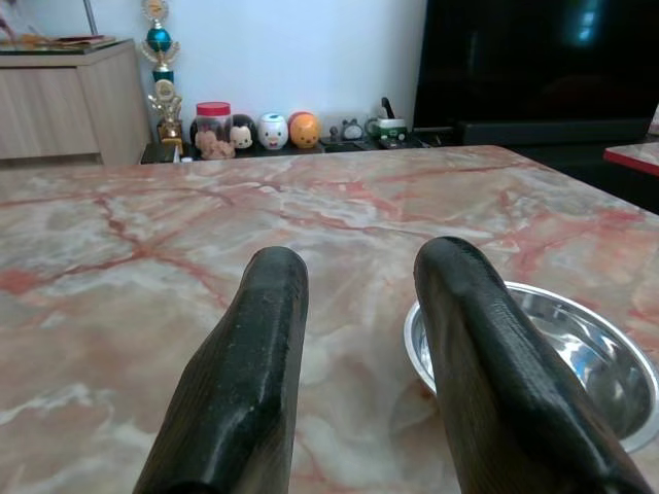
How far from the camera would you say the point at (255, 296) is? Measure in cm. Number only.
7.8
How far from the camera would you say the point at (111, 211) is? Measure in cm. Number only.
54.8
How far from the camera would you say the point at (13, 243) is? Measure in cm. Number only.
46.8
How far from the camera would you say the point at (124, 58) is? Measure in cm. Number only.
102.1
How far from the camera would you say the point at (33, 205) is? Measure in cm. Number only.
56.3
How far from the camera would you say the point at (39, 134) is? Measure in cm. Number only.
74.3
camera to the point at (115, 288) distance pls
Measure in cm. Number only.
39.2
